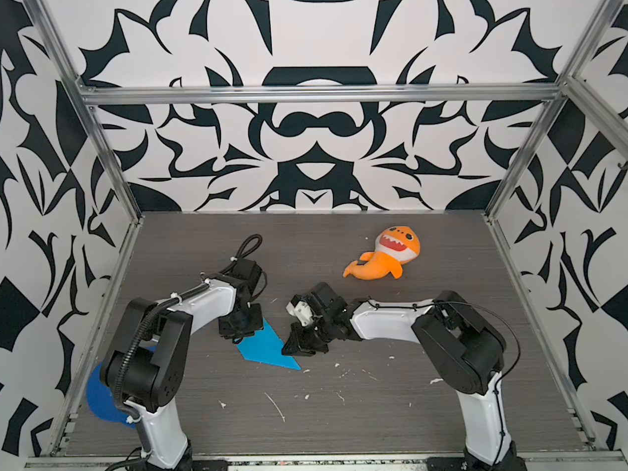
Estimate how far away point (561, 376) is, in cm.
95.2
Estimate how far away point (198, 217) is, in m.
1.26
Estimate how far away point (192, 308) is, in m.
0.57
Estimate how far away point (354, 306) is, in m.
0.76
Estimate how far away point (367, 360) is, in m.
0.92
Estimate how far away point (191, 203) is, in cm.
126.5
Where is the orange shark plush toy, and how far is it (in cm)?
(394, 246), 104.8 cm
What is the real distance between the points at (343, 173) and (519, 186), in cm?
54.3
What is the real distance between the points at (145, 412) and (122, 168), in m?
0.85
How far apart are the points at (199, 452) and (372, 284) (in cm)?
60.1
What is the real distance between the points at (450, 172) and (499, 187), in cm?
18.4
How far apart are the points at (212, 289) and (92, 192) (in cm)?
62.2
